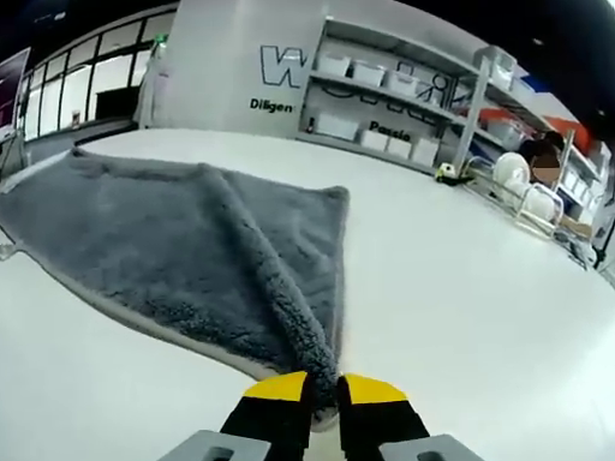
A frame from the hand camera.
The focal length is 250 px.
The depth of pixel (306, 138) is 7.2 feet.
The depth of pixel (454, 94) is 7.5 feet.
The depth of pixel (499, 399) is 0.3 feet.
